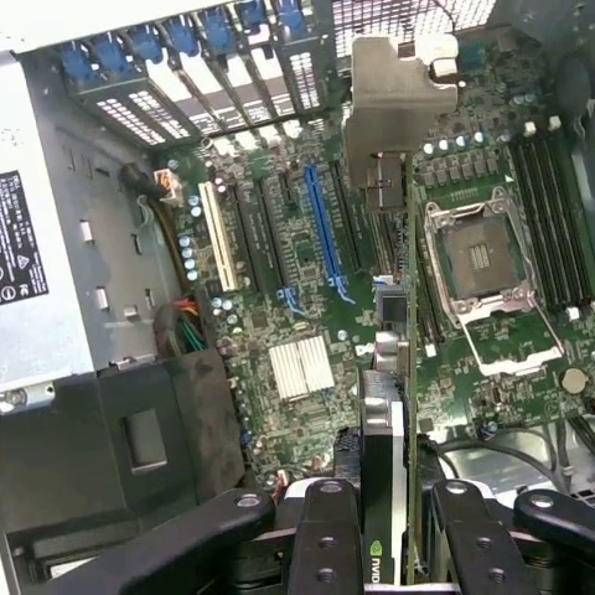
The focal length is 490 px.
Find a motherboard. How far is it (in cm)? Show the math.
Position in the image: (286, 254)
Endpoints: (202, 305), (583, 212)
Apparent size = √((583 − 202)² + (305 − 212)²) = 392 px
Real size ≈ 31.2 cm
Depth = focal length × real size / apparent size = 490 × 31.2 / 392 = 39.0 cm
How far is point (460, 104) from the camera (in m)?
0.39
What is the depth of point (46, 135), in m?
0.25
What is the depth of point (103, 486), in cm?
24.3
